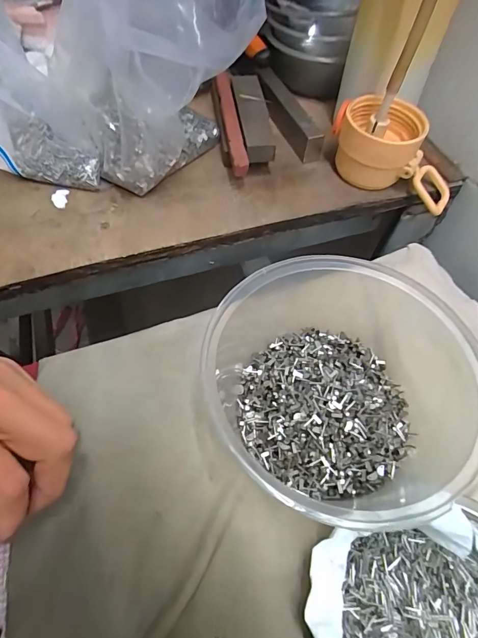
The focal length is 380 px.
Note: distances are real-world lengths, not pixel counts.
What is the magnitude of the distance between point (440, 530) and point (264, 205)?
0.807 ft

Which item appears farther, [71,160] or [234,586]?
[71,160]

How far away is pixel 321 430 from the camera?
220mm

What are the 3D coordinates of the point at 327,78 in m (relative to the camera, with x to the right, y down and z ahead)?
(0.086, -0.231, 0.368)

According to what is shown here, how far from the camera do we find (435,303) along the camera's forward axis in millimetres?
211

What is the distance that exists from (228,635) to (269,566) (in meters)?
0.035

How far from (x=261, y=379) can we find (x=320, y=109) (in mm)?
312

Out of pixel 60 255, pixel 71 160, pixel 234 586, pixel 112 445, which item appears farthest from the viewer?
pixel 71 160

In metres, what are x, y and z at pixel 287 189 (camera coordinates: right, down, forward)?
(0.042, -0.111, 0.326)

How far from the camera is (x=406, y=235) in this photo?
14.41 inches

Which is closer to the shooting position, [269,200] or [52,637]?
[52,637]

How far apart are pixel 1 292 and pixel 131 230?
0.100 m

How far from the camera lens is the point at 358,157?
0.304 meters

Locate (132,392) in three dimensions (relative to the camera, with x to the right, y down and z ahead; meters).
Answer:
(-0.069, 0.048, 0.249)

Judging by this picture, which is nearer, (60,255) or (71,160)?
(60,255)

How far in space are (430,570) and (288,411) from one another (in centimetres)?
10.7

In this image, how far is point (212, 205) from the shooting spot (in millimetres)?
310

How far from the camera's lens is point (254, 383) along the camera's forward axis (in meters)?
0.245

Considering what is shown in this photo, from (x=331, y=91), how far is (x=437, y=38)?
11.7cm

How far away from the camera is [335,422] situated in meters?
0.219

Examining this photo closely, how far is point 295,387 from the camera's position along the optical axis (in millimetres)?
233

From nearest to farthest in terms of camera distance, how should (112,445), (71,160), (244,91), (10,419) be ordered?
1. (10,419)
2. (112,445)
3. (71,160)
4. (244,91)

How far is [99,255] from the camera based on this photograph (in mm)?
277
